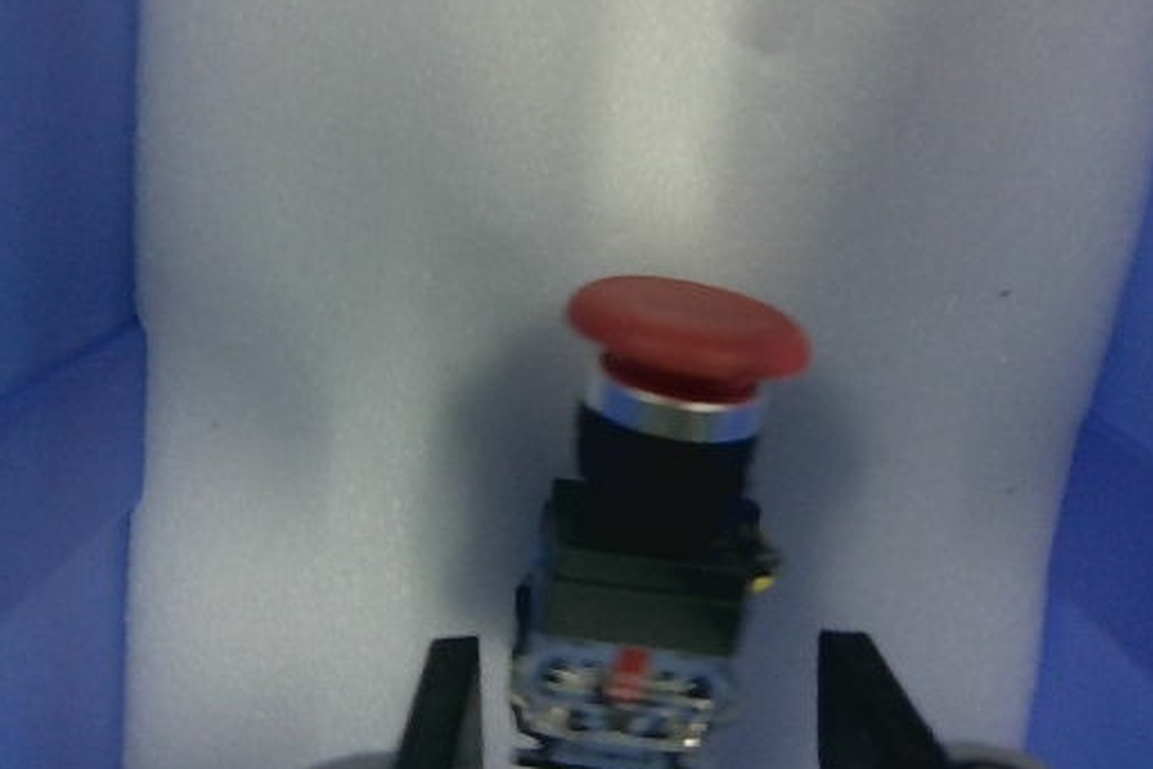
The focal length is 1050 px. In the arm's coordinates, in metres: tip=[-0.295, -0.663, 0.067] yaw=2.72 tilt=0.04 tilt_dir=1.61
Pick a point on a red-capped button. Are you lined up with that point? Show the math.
Red-capped button: pixel (679, 338)
Where the gripper would land: (647, 687)
Gap right in the picture ~ 0.007 m
Gap up in the picture ~ 0.053 m
Picture right, in the arm's axes = (cos(yaw), sin(yaw)) = (cos(2.72), sin(2.72)) = (-0.912, 0.409)
Picture up, in the arm's axes = (-sin(yaw), cos(yaw)) = (-0.409, -0.912)
Move = gap right * picture right + gap up * picture up = 0.007 * (-0.912, 0.409) + 0.053 * (-0.409, -0.912) = (-0.028, -0.045) m
Target = tip + move = (-0.295, -0.663) + (-0.028, -0.045) = (-0.323, -0.708) m
Length of the move = sqrt((-0.028)**2 + (-0.045)**2) = 0.053 m
Lined up (within 0.02 m)? 0.053 >= 0.02, so no
